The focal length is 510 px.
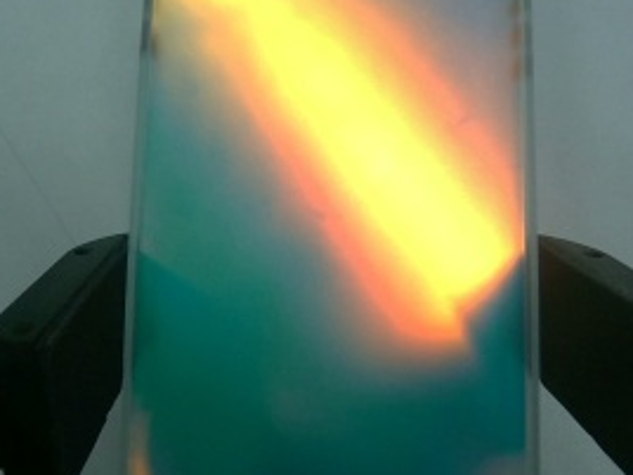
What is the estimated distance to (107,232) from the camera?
132mm

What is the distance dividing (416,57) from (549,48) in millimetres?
78

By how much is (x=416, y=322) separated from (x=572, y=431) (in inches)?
2.54

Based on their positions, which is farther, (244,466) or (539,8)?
(539,8)

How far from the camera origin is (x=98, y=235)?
0.13 metres

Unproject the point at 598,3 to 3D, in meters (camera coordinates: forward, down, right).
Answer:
(0.149, -0.065, 0.079)

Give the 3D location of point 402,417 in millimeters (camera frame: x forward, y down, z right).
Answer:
(79, 28, 13)

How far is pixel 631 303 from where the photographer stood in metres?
0.07

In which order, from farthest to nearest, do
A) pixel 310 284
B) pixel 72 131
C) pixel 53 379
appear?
pixel 72 131 > pixel 310 284 > pixel 53 379

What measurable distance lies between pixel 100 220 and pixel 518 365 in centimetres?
10.5

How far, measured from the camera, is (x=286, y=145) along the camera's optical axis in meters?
0.08

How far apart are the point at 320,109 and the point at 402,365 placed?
1.70 inches

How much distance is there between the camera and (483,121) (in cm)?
8.7

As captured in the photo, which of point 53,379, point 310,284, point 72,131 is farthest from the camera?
point 72,131

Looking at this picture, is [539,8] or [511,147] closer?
[511,147]

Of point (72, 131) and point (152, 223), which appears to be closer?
point (152, 223)

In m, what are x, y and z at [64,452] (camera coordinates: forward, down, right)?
(0.065, 0.028, -0.033)

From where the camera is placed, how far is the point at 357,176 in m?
0.08

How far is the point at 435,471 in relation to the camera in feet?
0.26

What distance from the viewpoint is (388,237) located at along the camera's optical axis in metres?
0.08

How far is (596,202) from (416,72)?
7.4cm

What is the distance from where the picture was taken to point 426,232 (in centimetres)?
8.4

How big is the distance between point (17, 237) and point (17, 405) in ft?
0.28
